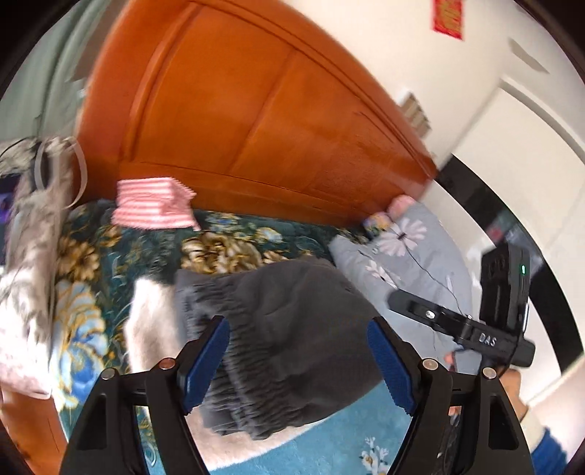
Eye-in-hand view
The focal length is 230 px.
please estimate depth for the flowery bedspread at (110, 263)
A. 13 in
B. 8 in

A

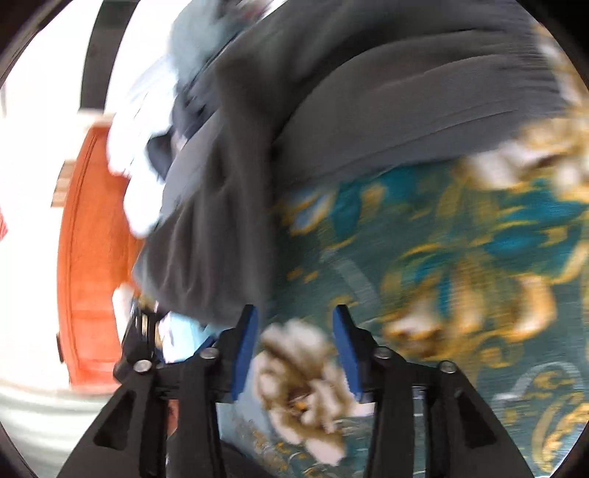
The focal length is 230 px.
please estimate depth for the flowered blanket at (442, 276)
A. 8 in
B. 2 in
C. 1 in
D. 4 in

D

